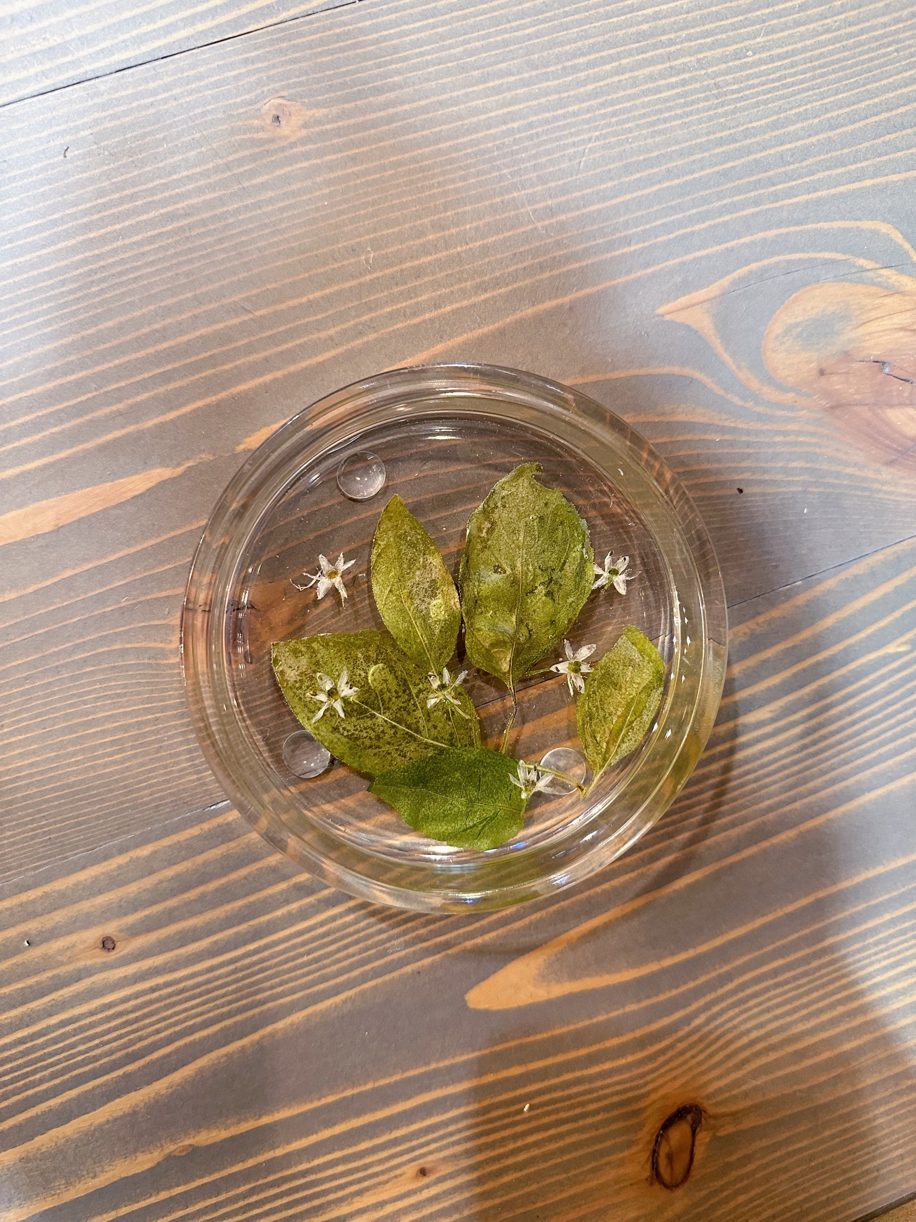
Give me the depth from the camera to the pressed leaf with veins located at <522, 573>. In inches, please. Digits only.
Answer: 8.1
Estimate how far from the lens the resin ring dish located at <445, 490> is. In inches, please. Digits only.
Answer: 8.7
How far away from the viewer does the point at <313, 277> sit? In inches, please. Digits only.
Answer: 8.6
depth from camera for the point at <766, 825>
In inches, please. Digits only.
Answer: 8.8
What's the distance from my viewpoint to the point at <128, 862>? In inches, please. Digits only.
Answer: 8.7
